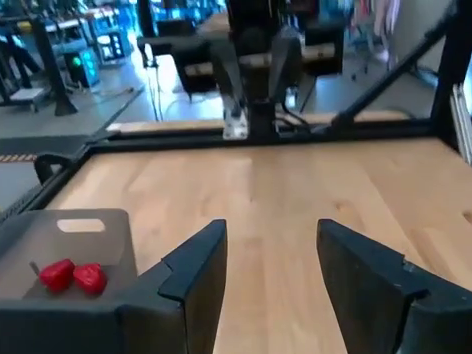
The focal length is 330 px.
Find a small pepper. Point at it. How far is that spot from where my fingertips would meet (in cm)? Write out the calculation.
Where the fingertips would meet: at (273, 240), depth ≈ 11.0 cm
Small pepper: at (91, 279), depth ≈ 35.1 cm
Ahead = object depth - fingertip depth = 35.1 - 11.0 = 24.1 cm
Right of the fingertips ≈ -17.6 cm
Down from the fingertips ≈ 8.6 cm
Total distance = sqrt(ahead^2 + right^2 + down^2) = sqrt(24.1^2 + (-17.6)^2 + 8.6^2) = 31.1 cm
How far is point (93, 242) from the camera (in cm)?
38.2
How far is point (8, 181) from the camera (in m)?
2.381
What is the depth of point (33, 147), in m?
2.840
